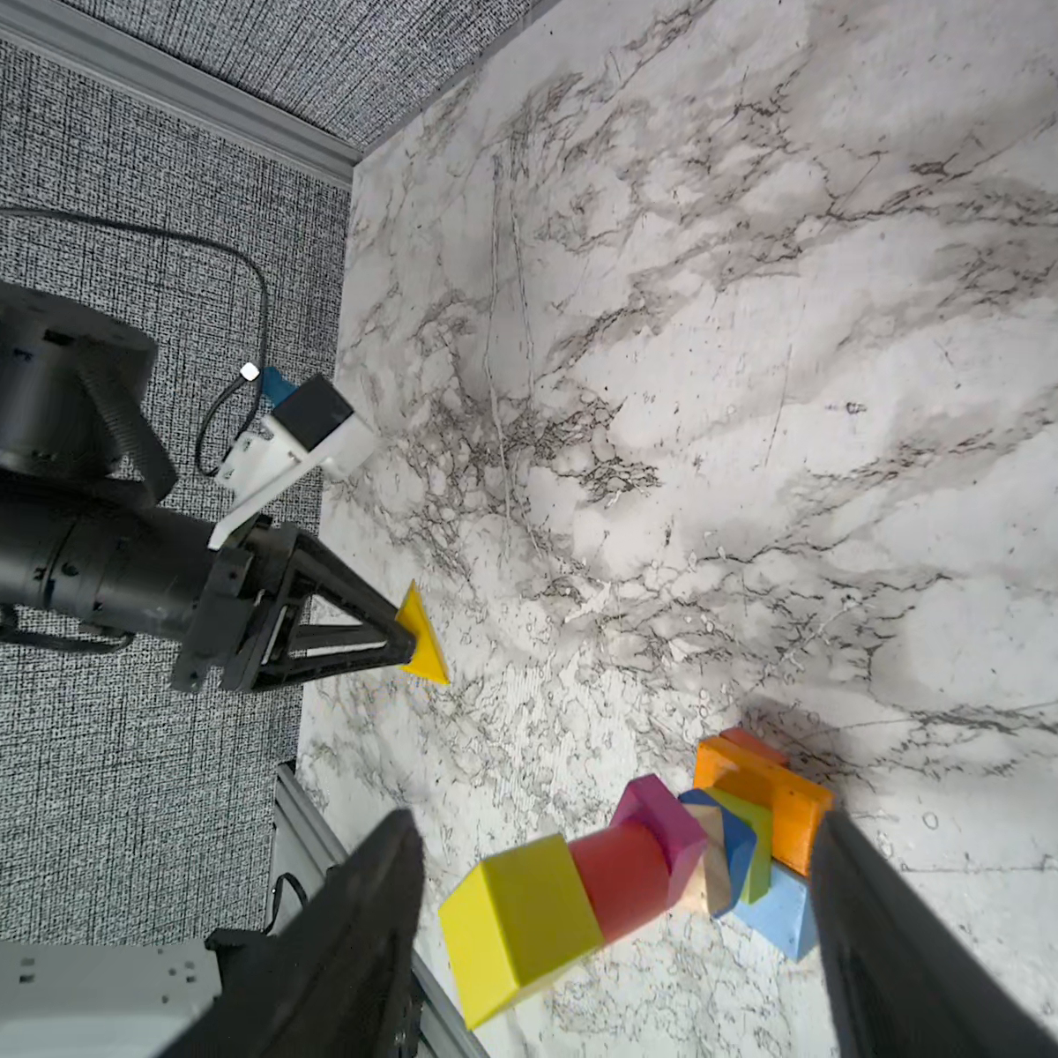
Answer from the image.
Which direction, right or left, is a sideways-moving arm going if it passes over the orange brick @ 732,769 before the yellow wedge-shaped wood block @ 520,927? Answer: left
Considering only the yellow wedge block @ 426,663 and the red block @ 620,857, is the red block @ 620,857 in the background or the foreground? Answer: the foreground
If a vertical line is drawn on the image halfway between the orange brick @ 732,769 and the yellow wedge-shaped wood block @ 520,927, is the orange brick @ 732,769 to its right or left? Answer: right
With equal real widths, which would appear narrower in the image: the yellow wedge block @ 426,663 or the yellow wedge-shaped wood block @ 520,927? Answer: the yellow wedge block
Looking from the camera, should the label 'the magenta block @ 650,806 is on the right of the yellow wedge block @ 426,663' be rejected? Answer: no
